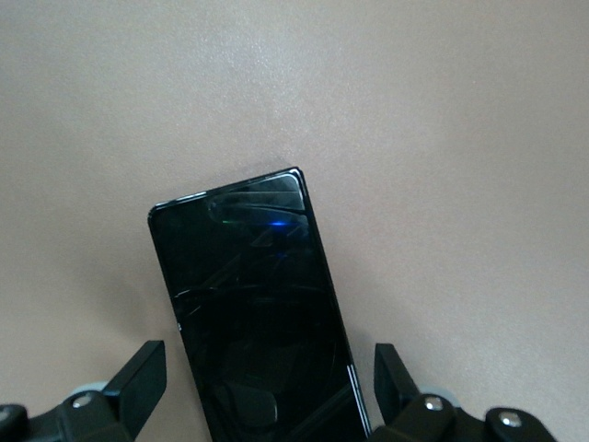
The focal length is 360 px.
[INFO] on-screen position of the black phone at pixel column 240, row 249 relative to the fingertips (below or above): above
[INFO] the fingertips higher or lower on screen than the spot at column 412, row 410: higher
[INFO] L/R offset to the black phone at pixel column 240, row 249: left: 1.3cm
